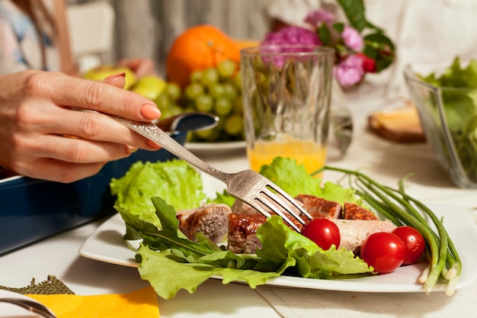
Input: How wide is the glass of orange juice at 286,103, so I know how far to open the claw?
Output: About 8.5 centimeters, judging by the image.
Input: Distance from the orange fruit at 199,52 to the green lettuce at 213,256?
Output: Close to 54.7 centimeters.
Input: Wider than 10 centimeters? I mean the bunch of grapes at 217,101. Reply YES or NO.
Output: NO
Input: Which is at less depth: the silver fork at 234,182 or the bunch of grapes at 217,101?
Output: The silver fork is in front.
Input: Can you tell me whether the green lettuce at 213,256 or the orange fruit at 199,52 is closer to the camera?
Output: The green lettuce is closest.
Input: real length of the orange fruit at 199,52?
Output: I'd guess 9.5 centimeters.
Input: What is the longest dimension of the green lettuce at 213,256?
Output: I'd put the green lettuce at 213,256 at 17.5 centimeters.
